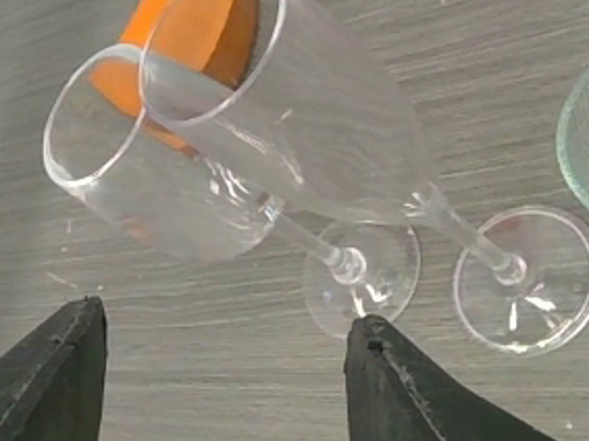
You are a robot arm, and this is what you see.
When pixel (x=63, y=286) and pixel (x=375, y=346) are compared by camera distance, the farther is pixel (x=63, y=286).
When pixel (x=448, y=15) and pixel (x=535, y=317) are compared by camera distance, the farther is pixel (x=448, y=15).
The z-distance from the camera to pixel (x=450, y=90) is 18.2 inches.
The estimated depth of pixel (x=348, y=265) from the camera is 18.0 inches.
In this image, the depth of pixel (x=419, y=53) is roughly 19.1 inches.
distance from pixel (x=419, y=53) to pixel (x=375, y=346) is roughly 14.9 inches
